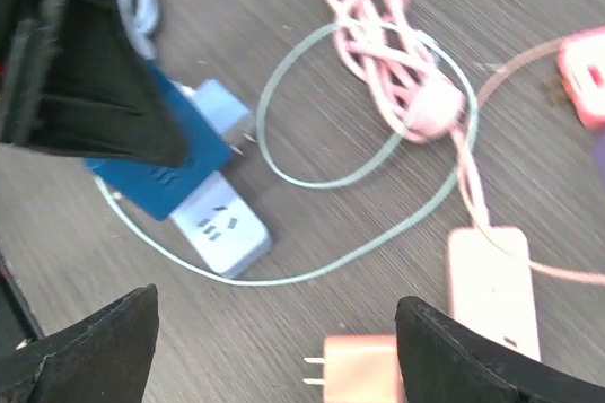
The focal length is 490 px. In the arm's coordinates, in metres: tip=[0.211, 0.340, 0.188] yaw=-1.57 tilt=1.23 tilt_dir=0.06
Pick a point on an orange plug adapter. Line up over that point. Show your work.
Orange plug adapter: at (360, 382)
Going straight down, the gripper lands at: (323, 361)
Error right in the picture ≈ 0.021 m
Error up in the picture ≈ -0.012 m
Picture right, in the arm's axes = (cos(yaw), sin(yaw)) = (cos(-1.57), sin(-1.57)) = (0.001, -1.000)
Picture up, in the arm's axes = (-sin(yaw), cos(yaw)) = (1.000, 0.001)
Move = error right × picture right + error up × picture up = 0.021 × (0.001, -1.000) + (-0.012) × (1.000, 0.001) = (-0.012, -0.021) m
New position = tip + move = (0.211, 0.340) + (-0.012, -0.021) = (0.199, 0.319) m
Distance to move = √((-0.012)² + (-0.021)²) = 0.024 m
Lined up before the move (within 0.02 m)? 0.024 ≥ 0.02, so no
